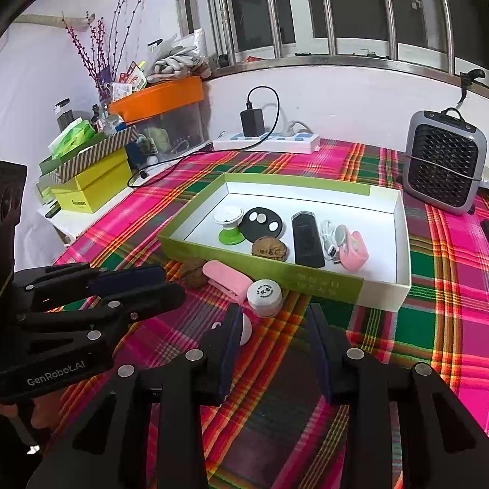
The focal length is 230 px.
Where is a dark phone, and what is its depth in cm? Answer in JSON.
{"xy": [307, 245], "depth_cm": 21.0}
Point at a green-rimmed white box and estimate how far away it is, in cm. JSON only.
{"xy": [372, 211], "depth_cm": 26.8}
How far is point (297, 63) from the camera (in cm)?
41.2
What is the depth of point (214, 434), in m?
0.116
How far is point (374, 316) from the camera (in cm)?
17.0
